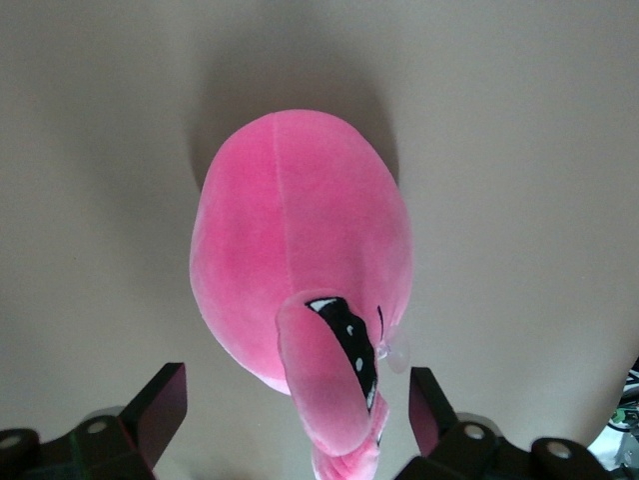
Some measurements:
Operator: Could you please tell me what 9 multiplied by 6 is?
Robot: Fifty-four
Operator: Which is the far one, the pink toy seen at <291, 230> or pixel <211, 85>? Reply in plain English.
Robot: Of the pink toy seen at <291, 230> and pixel <211, 85>, the more distant from the viewpoint is pixel <211, 85>.
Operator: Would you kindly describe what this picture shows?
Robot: A pink plush toy with a black and white patch rests against a plain, pale surface, with the open dark jaws of a gripper in the lower corners.
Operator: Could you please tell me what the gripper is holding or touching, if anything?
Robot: The gripper doesn't appear to be holding anything, as its jaws are open on either side of the lower part of the photo.
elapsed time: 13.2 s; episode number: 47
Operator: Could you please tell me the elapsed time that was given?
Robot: The elapsed time given was 13.2 s.
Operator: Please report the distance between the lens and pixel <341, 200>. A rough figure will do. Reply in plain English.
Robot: In this image, the depth of pixel <341, 200> is roughly 18 cm.
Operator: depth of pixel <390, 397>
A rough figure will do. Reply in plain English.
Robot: The distance between the camera and pixel <390, 397> comes out to 43 cm.
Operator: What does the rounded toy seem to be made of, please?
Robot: Soft, plush fabric
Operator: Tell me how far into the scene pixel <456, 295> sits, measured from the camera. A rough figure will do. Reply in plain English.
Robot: Relative to the camera, pixel <456, 295> sits at a depth of 34 cm.
